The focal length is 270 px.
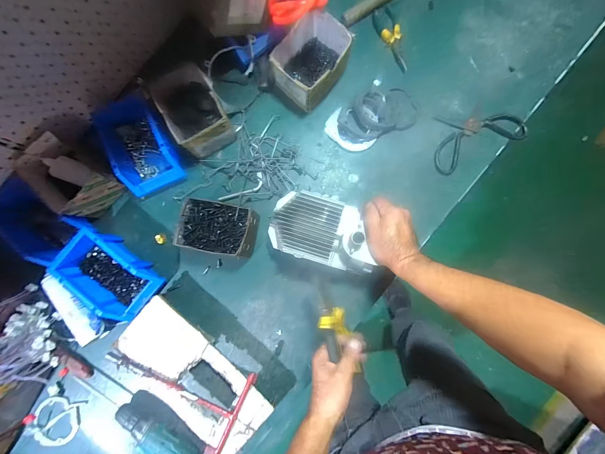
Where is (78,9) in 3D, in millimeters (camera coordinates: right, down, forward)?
(-385, -374, 470)

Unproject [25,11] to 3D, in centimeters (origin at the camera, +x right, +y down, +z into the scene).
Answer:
(-43.2, -33.5, 42.7)

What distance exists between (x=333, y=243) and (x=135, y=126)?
0.529 meters

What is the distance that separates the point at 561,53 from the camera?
2.024 feet

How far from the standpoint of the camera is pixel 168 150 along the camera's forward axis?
0.564 m

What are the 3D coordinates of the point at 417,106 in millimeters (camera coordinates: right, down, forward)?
(262, -275, 628)

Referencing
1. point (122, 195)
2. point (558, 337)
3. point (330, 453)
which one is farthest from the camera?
point (122, 195)

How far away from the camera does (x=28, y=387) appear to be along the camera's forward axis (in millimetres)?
559

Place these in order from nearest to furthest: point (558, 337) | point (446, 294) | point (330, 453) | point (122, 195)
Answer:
1. point (558, 337)
2. point (446, 294)
3. point (330, 453)
4. point (122, 195)

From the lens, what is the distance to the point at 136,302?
57.8 centimetres

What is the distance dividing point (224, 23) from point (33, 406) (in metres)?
0.888

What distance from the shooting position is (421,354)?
69.1 cm

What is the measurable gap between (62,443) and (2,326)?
0.280 m

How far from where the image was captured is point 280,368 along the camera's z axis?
0.595 meters

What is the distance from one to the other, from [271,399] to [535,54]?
3.160 feet

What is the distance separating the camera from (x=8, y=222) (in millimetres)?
581

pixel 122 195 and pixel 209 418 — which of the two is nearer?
pixel 209 418

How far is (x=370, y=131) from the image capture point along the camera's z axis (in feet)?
2.000

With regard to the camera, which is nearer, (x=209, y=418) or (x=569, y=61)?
(x=209, y=418)

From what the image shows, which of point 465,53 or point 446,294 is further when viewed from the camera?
point 465,53

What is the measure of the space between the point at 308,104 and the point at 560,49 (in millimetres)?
586

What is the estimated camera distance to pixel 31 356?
54.4 centimetres

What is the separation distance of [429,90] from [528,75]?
0.221 meters
